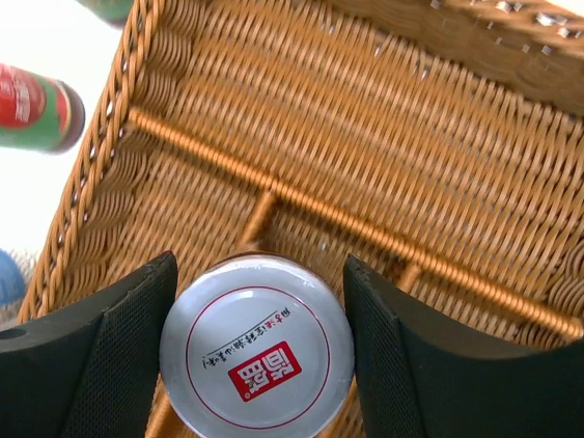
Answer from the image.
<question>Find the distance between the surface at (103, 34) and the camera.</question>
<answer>27.1 cm</answer>
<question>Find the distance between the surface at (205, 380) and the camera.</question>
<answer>12.1 cm</answer>
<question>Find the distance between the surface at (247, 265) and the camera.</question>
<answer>11.9 cm</answer>
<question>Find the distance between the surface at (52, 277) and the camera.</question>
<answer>23.2 cm</answer>
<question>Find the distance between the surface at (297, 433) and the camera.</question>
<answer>12.2 cm</answer>
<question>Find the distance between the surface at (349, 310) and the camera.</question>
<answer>13.2 cm</answer>
